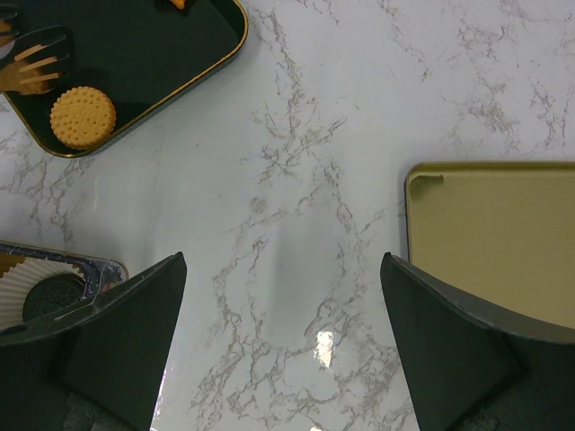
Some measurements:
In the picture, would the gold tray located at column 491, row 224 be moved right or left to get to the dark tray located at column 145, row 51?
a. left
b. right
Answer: a
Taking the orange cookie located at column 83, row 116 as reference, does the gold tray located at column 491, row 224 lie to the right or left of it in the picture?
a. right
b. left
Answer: a
